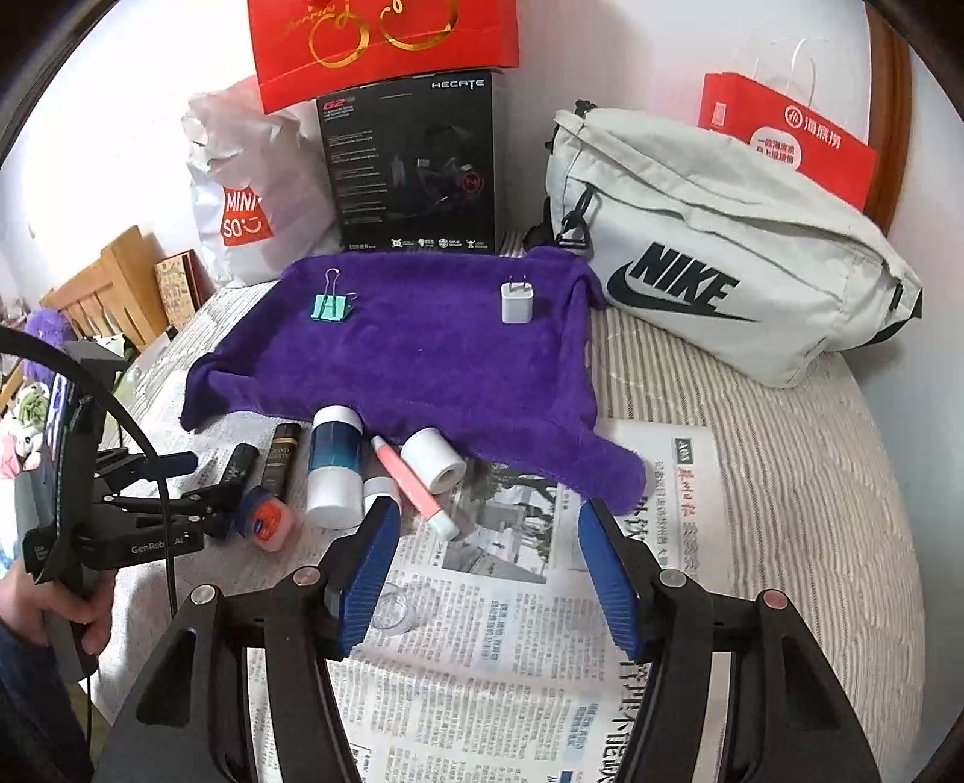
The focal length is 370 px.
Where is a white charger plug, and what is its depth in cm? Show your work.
Position in the image: (517, 300)
Opposite edges: (517, 282), (517, 324)
Size in pixels = 324 - 282 = 42 px
True size ≈ 3.8 cm
Depth = focal length · true size / size in pixels = 370 · 3.8 / 42 = 33.5 cm
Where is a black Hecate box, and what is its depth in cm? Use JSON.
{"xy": [416, 162], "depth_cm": 34.5}
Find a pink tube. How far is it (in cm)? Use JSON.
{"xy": [410, 485], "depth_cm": 21.6}
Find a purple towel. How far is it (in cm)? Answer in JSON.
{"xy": [421, 367], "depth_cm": 29.9}
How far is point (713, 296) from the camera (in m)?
0.258
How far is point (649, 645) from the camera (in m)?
0.060
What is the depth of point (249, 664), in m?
0.144
